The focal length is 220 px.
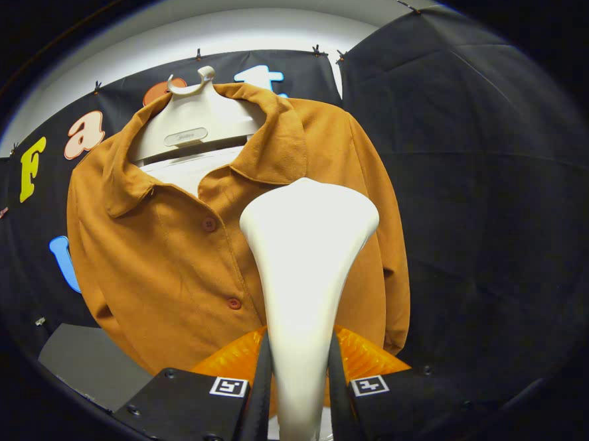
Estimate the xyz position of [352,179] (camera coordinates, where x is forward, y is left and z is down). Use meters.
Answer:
(0.239, -0.066, -0.055)

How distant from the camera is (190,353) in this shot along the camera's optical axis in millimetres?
190

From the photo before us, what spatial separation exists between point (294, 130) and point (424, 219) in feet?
1.82

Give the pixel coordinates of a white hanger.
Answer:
(194,128)

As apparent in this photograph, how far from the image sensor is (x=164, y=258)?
0.651 ft

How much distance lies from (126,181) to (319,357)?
0.24 m

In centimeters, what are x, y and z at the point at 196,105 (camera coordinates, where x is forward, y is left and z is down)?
(21.6, 12.2, -16.6)

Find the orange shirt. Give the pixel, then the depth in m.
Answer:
(170, 264), 0.199 m

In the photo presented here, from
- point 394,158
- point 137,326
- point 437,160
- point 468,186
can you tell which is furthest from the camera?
point 394,158

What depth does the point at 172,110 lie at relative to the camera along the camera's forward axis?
0.684ft

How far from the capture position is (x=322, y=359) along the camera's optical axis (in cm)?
9.8

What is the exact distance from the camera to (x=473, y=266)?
41.6 cm

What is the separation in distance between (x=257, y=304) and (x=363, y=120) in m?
0.94

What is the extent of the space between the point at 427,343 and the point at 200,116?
89.0 cm

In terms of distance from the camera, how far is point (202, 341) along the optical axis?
0.20 m

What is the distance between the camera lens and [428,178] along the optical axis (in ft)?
1.83

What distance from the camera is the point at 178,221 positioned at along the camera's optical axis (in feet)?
0.65

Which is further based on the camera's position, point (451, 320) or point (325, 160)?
point (451, 320)

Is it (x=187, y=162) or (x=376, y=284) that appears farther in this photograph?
(x=376, y=284)
